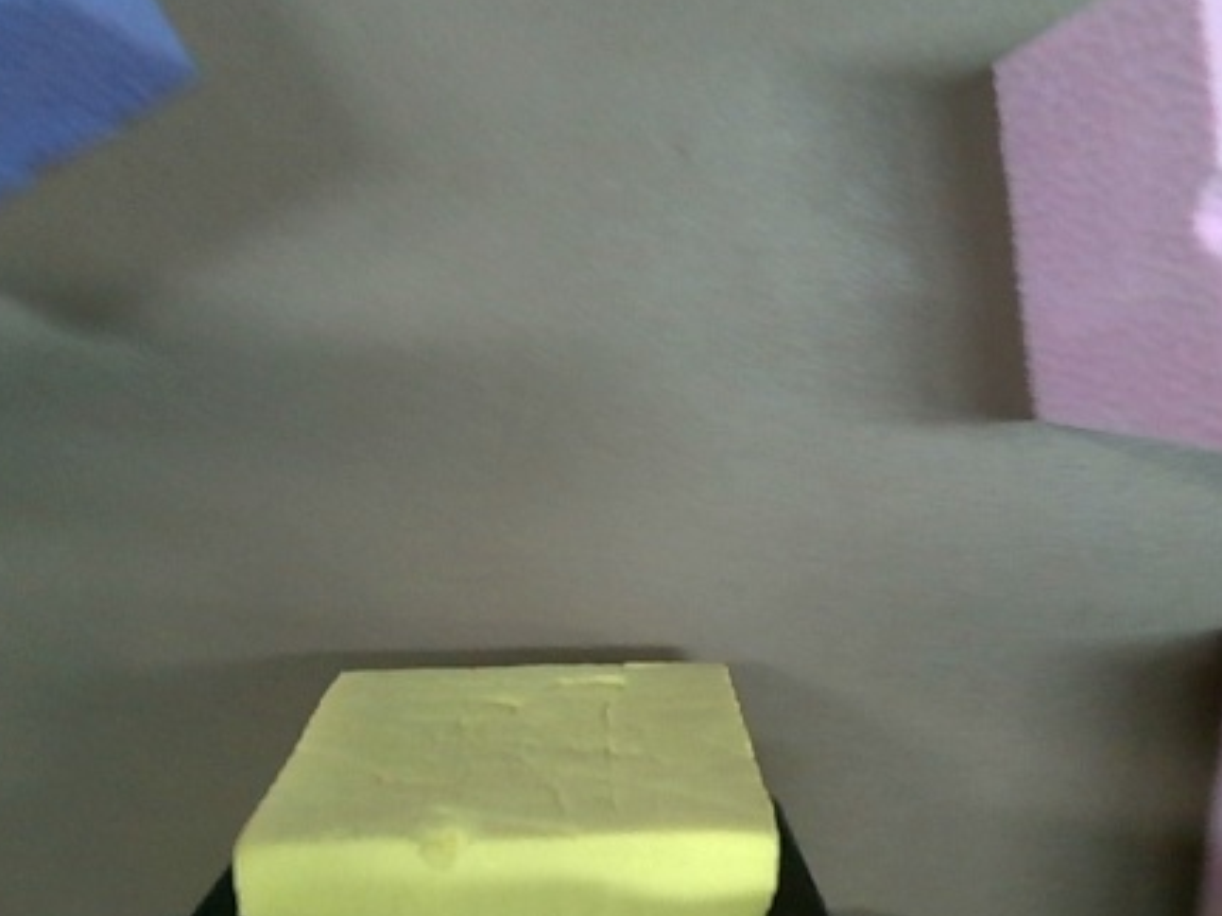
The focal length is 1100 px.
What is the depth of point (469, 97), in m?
0.179
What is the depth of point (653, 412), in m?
0.184
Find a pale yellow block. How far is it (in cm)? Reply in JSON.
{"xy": [508, 869], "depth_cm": 12.1}
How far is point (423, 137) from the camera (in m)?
0.179
